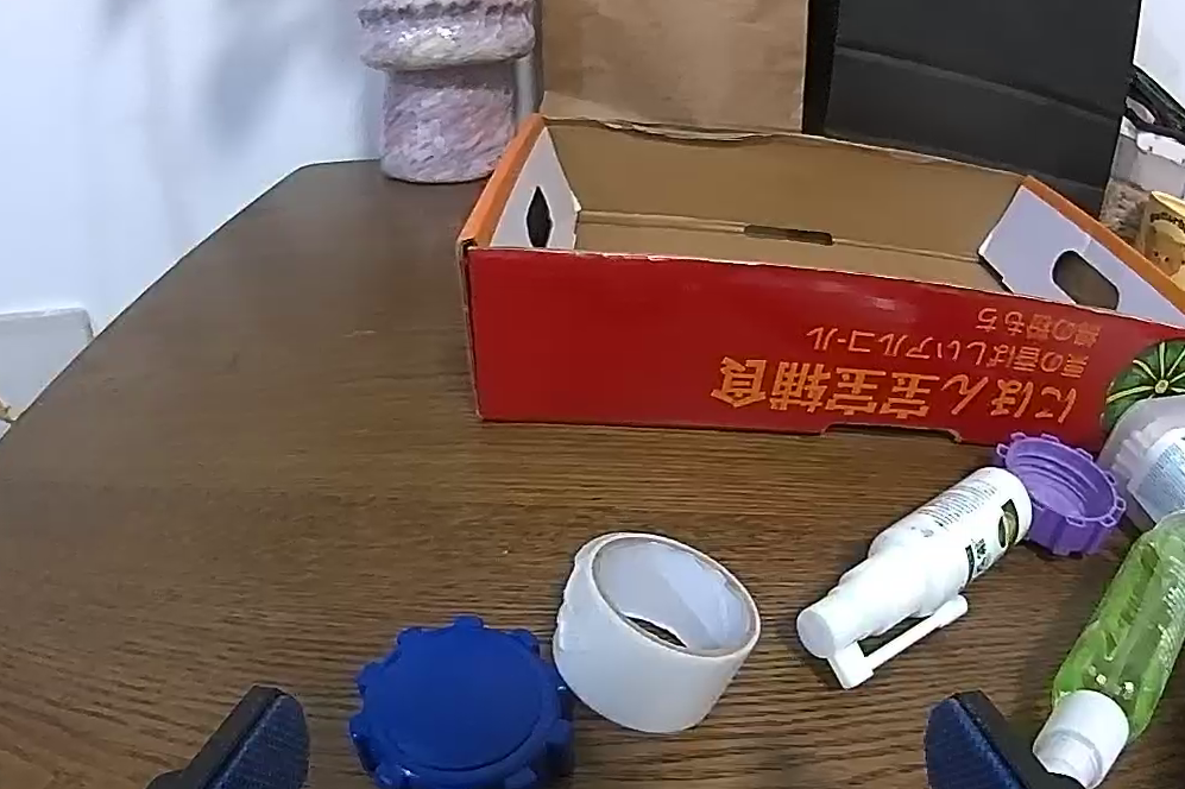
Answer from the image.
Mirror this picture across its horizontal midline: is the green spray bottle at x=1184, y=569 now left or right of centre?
right
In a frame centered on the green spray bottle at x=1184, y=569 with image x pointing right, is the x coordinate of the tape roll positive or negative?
negative
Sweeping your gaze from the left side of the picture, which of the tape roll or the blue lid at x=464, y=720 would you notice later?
the tape roll
